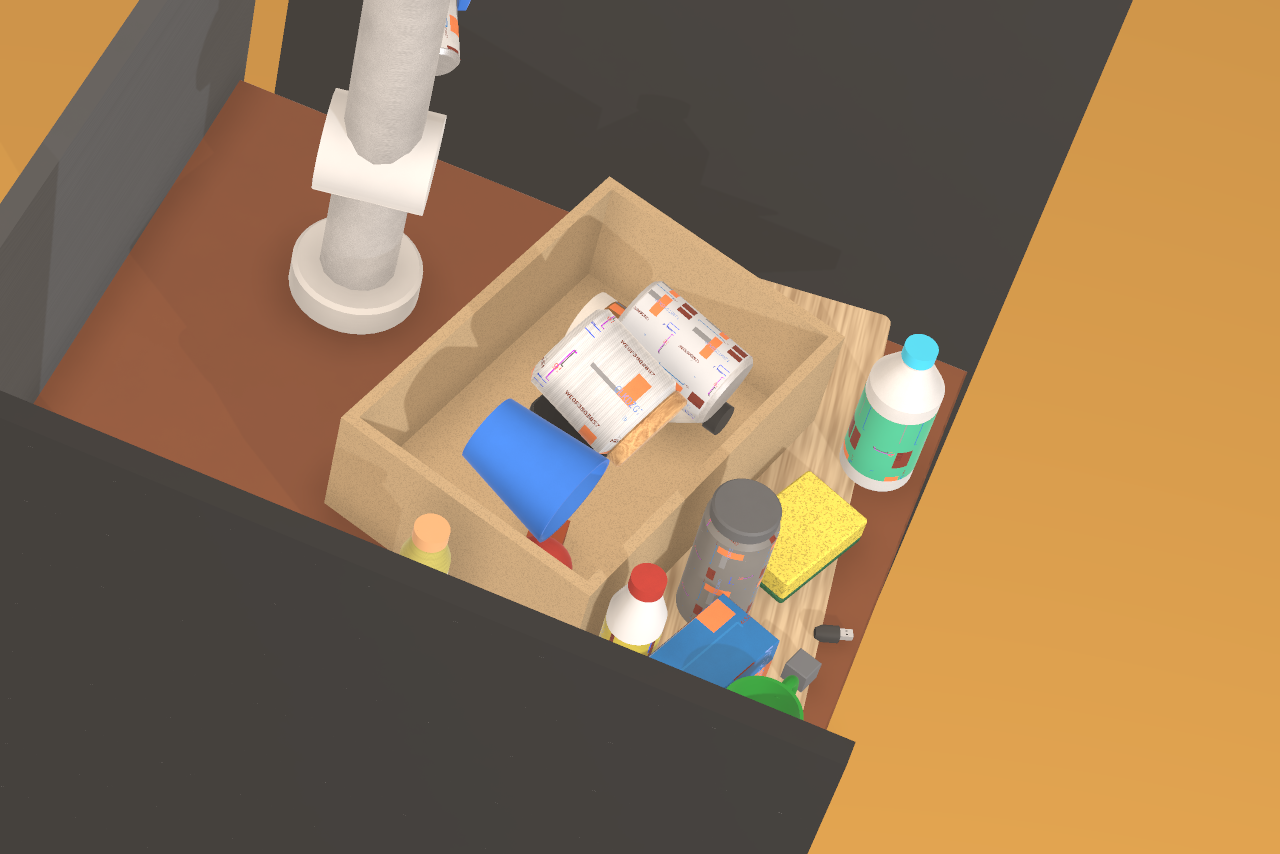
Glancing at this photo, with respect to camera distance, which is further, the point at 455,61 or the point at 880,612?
the point at 880,612

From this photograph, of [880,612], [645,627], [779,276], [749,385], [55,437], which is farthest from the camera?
[880,612]

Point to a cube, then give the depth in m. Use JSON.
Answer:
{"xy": [802, 668], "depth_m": 2.875}

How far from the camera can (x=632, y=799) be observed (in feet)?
7.381

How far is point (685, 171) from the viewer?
334.0 cm

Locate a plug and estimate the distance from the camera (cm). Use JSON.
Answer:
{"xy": [832, 633], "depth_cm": 291.6}

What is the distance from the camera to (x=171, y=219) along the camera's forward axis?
307.6 centimetres

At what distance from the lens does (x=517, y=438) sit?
2.816 metres

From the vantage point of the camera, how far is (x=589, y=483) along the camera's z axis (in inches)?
113.32

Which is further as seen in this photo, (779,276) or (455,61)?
(779,276)

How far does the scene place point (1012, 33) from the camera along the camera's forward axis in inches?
120.92

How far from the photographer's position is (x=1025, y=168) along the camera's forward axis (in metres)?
3.184

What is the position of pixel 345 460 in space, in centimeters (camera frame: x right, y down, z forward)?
(-24.6, 2.8, 285.6)

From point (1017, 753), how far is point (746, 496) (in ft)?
4.186

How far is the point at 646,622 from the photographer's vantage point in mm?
2757

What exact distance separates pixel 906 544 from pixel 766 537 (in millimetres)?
1372

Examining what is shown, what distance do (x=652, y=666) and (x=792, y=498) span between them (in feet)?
2.715

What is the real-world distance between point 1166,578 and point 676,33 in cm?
129.2

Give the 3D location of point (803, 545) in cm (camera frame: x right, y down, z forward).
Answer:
(14.1, 10.2, 294.5)
